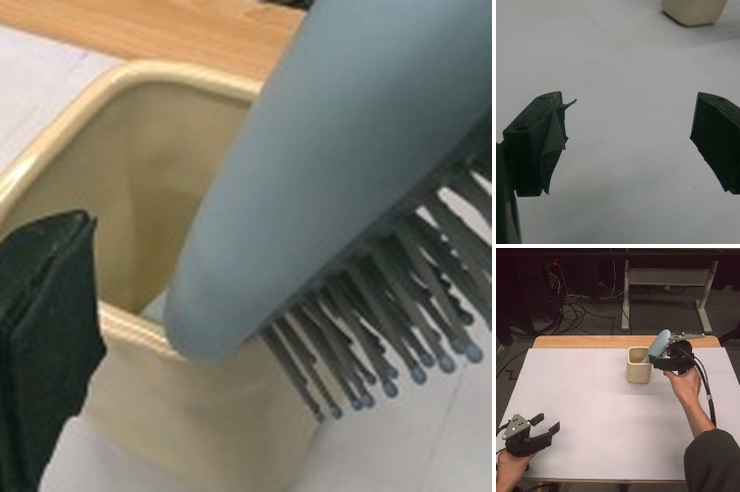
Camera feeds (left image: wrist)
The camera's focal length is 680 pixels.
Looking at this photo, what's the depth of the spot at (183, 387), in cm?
14.6cm.
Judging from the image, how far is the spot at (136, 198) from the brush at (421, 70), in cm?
16.6cm.
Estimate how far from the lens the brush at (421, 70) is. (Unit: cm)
6.1cm.
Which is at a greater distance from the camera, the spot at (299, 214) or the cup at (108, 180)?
The cup at (108, 180).
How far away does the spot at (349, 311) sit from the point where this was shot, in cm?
7.9cm.
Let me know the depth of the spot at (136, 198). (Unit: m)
0.219m.
